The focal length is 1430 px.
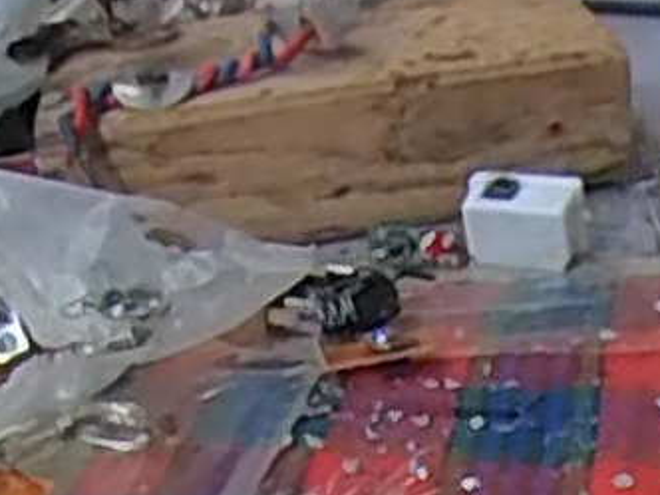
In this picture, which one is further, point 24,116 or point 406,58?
point 24,116

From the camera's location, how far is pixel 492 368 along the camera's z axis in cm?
28.4

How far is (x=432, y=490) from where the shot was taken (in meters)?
0.249

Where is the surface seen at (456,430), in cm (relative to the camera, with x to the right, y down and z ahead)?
(2.3, 3.4, 26.4)

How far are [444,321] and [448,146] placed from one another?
0.063 meters

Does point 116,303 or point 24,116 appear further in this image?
point 24,116

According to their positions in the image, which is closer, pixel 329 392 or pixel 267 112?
pixel 329 392

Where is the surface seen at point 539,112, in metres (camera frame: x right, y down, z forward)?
(0.051, -0.033, 0.350)

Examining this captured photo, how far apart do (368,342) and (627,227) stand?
0.304ft

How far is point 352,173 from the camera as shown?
35.0 centimetres

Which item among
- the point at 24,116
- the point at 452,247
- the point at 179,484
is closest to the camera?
the point at 179,484

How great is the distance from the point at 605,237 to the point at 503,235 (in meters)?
0.030

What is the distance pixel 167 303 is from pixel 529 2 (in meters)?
0.171

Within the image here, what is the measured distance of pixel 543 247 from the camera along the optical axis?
0.328 meters

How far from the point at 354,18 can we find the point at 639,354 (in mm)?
124

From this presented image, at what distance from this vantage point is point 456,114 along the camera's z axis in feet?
1.143

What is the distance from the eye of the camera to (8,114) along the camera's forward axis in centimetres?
43.2

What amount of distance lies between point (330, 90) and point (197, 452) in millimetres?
112

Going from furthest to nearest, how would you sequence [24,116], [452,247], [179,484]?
[24,116] → [452,247] → [179,484]

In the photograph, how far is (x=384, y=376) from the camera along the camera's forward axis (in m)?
0.281

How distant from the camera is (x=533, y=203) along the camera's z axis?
32.4 centimetres

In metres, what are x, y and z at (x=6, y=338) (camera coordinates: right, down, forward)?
(-0.067, 0.019, 0.298)

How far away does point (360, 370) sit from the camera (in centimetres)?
28.1
